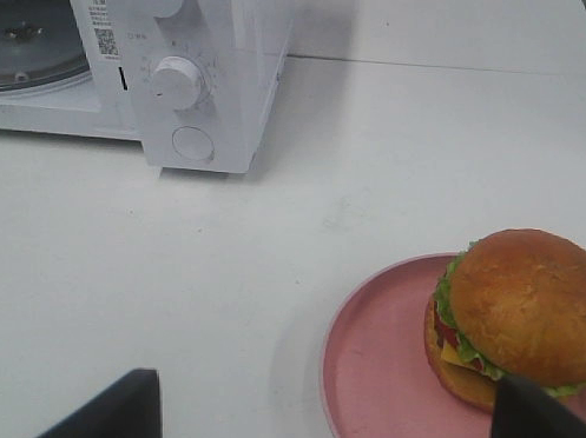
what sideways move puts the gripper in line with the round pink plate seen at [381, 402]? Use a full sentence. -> Relative to the jaws, the side-to-side position of the round pink plate seen at [381, 402] is 3.7 cm right.
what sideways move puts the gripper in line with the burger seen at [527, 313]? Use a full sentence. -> Relative to the jaws, the side-to-side position of the burger seen at [527, 313] is 11.3 cm right.
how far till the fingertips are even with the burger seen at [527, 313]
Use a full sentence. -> Counting only the direction the gripper points, the burger seen at [527, 313] is ahead of the jaw tips by 19.4 cm.
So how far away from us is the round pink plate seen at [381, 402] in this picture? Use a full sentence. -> Measured from the camera, the round pink plate seen at [381, 402] is 38.6 cm away.
